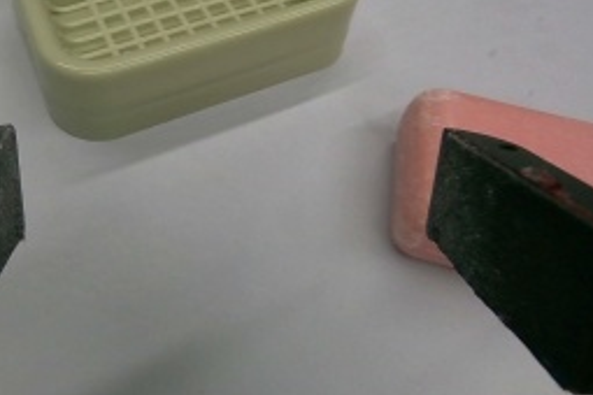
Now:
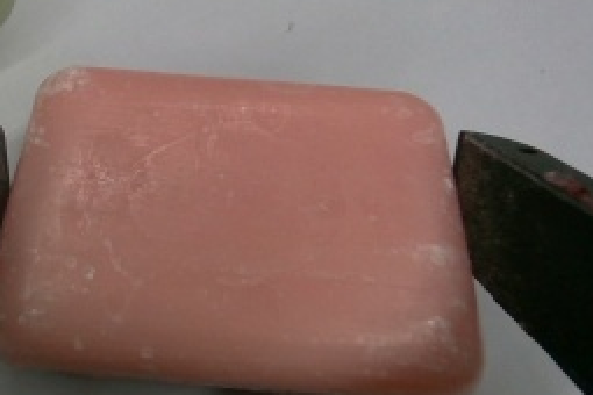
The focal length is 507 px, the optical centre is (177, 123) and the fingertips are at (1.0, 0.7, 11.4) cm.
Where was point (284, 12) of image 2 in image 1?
[526, 83]
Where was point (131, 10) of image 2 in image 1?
[421, 64]
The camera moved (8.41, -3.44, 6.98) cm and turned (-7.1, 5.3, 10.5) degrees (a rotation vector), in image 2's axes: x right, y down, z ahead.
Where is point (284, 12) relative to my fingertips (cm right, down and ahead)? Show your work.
In image 1: (526, 83)
Lens distortion: small
Corrected for the turn = (526, 83) rotated by (7.1, -5.3, -10.5) degrees = (450, -34)
Shift in x = 450 − 284 = 166 px
Pixels from centre = 450 − 177 = 273 px
Depth = (focal length × move right − pixels from centre × move ahead) / shift = (507 × 8.41 − 273 × 6.98) / 166 = (4263.87 − 1905.54) / 166 = 2358.33 / 166 = 14.2 cm
Right of the camera = (x − centre x) × depth / focal length = (284 − 177) × 14.2 / 507 = 3.0 cm
Down from the camera = (y − centre y) × depth / focal length = (12 − 123) × 14.2 / 507 = -3.1 cm
Offset = (right, down, depth) − fingertips = (3.0, -3.1, 14.2) − (1.0, 0.7, 11.4) = (2.0, -3.8, 2.8) cm
Would closing now pinch that exact spot? no
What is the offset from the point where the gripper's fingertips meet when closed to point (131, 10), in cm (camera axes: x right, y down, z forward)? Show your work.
In image 1: (421, 64)
Lens distortion: small
Corrected for the turn = (421, 64) rotated by (7.1, -5.3, -10.5) degrees = (351, -36)
Shift in x = 351 − 131 = 220 px
Pixels from centre = 351 − 177 = 174 px
Depth = (focal length × move right − pixels from centre × move ahead) / shift = (507 × 8.41 − 174 × 6.98) / 220 = (4263.87 − 1214.52) / 220 = 3049.35 / 220 = 13.9 cm
Right of the camera = (x − centre x) × depth / focal length = (131 − 177) × 13.9 / 507 = -1.3 cm
Down from the camera = (y − centre y) × depth / focal length = (10 − 123) × 13.9 / 507 = -3.1 cm
Offset = (right, down, depth) − fingertips = (-1.3, -3.1, 13.9) − (1.0, 0.7, 11.4) = (-2.3, -3.8, 2.5) cm
Would closing now pinch that exact spot? no
